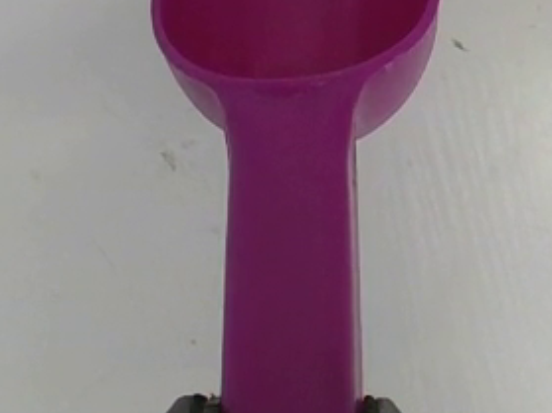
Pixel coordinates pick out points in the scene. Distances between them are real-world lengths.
pixel (228, 228) to pixel (212, 402) dist = 3 centimeters
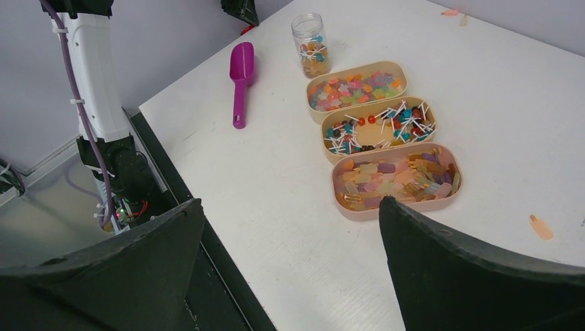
pixel (70, 56) to pixel (191, 234) dist = 48 centimeters
